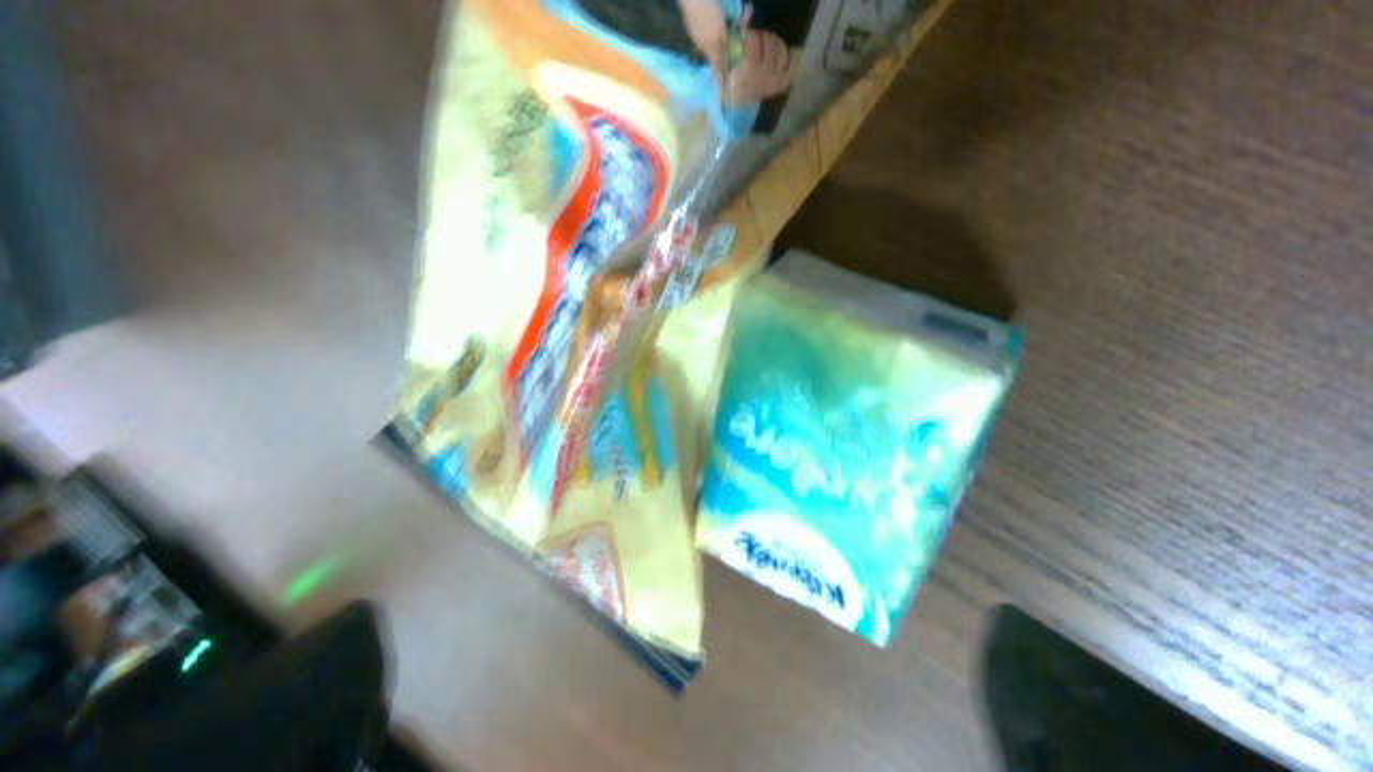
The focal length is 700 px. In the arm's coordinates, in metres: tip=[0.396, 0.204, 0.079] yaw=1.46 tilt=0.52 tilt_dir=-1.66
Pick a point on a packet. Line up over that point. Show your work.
Packet: pixel (869, 372)
Spot straight below the gripper: (825, 449)
Offset right in the picture ~ 0.007 m
Offset up in the picture ~ 0.019 m
Picture right, in the arm's axes = (cos(yaw), sin(yaw)) = (cos(1.46), sin(1.46)) = (0.111, 0.994)
Picture up, in the arm's axes = (-sin(yaw), cos(yaw)) = (-0.994, 0.111)
Move = offset right * picture right + offset up * picture up = 0.007 * (0.111, 0.994) + 0.019 * (-0.994, 0.111) = (-0.018, 0.009) m
New position = tip + move = (0.396, 0.204) + (-0.018, 0.009) = (0.378, 0.213) m
Length of the move = sqrt((-0.018)**2 + 0.009**2) = 0.02012 m
Already lined up (within 0.02 m)? 0.02012 >= 0.02, so no
